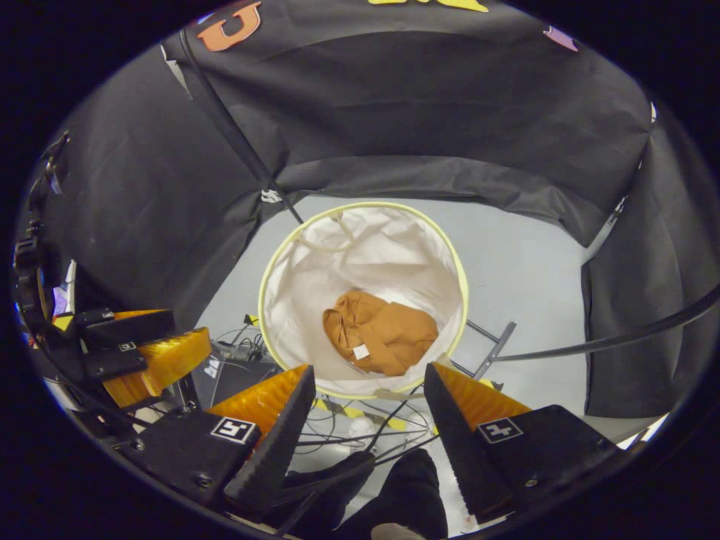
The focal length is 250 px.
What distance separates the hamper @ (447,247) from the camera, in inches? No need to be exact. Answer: Maybe 14 in.
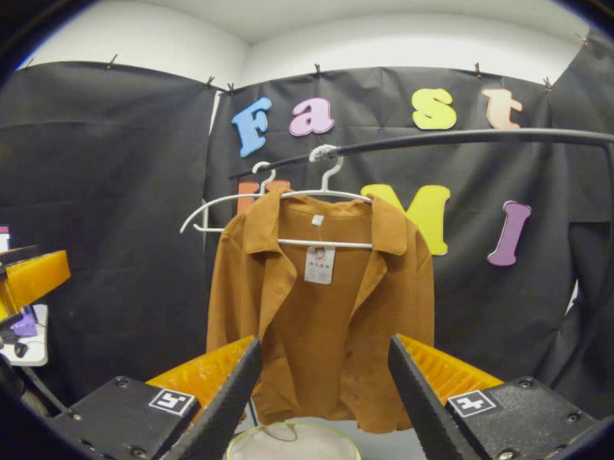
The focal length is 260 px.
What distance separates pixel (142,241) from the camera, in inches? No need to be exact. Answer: Maybe 40 in.
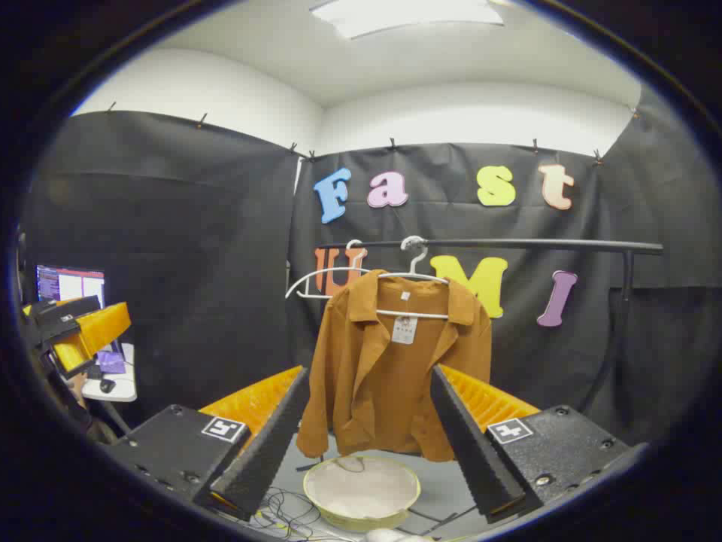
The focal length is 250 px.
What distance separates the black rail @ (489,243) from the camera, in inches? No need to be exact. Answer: Maybe 15 in.
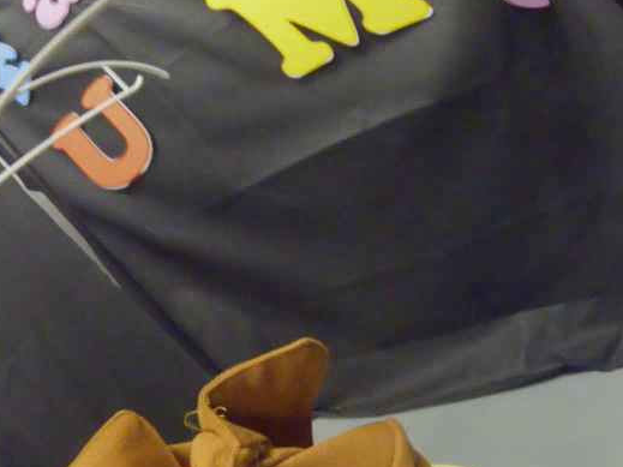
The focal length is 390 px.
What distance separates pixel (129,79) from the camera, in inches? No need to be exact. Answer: Maybe 29 in.
